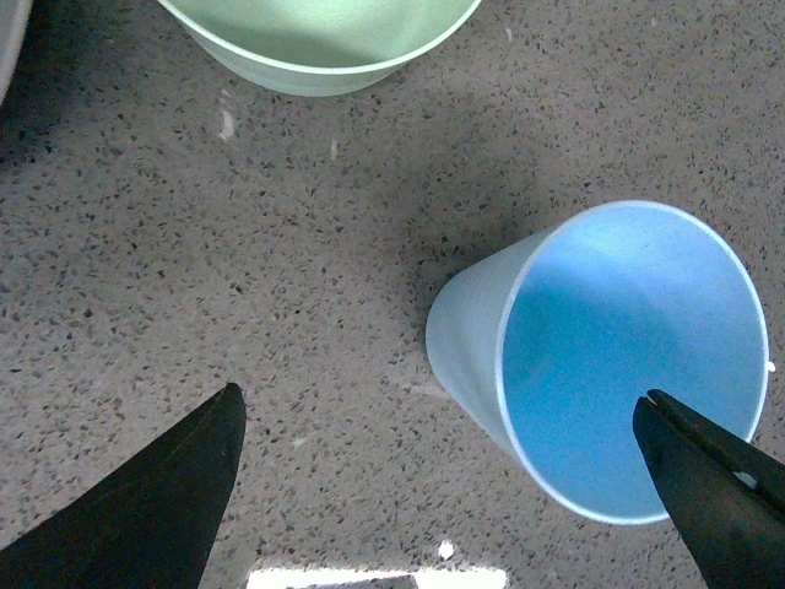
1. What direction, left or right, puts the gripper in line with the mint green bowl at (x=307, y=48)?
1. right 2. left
2
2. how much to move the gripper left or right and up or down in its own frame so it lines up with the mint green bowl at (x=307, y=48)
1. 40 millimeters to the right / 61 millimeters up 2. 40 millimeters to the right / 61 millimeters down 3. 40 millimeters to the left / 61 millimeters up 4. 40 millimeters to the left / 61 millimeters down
3
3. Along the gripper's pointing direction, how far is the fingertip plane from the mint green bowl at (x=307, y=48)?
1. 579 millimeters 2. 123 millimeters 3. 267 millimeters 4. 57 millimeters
2
